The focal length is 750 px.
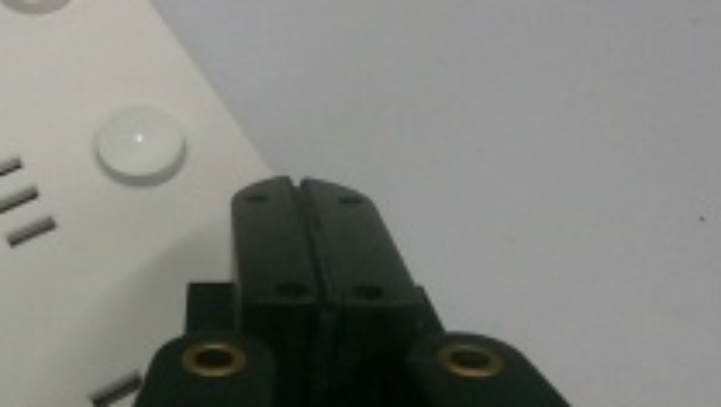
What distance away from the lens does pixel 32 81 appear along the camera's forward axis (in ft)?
0.41

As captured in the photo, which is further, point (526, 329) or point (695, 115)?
point (695, 115)

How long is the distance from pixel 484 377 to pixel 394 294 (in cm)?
1.5

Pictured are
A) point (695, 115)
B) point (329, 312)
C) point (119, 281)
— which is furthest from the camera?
point (695, 115)

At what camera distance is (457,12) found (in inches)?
8.05

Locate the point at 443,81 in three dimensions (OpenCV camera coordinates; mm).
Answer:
(19, -29, 190)

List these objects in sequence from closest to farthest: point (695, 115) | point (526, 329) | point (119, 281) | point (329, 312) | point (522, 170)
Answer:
point (329, 312) → point (119, 281) → point (526, 329) → point (522, 170) → point (695, 115)

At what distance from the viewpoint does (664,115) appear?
198 millimetres

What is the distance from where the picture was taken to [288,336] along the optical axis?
82mm

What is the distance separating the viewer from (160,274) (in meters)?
0.11

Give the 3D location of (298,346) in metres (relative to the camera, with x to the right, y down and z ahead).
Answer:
(-0.007, 0.016, 0.082)

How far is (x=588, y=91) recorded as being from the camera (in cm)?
19.8

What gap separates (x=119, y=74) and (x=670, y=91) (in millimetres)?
139

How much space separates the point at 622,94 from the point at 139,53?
0.12 m

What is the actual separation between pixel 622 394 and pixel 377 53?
0.315 ft

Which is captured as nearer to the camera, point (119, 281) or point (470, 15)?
point (119, 281)

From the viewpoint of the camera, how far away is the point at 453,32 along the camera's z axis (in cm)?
20.0

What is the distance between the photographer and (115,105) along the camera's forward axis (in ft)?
0.41

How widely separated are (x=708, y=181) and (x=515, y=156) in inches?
1.79

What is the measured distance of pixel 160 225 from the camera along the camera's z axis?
116mm

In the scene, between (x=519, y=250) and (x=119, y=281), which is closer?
(x=119, y=281)

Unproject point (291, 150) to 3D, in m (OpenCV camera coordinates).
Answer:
(-0.016, -0.012, 0.171)
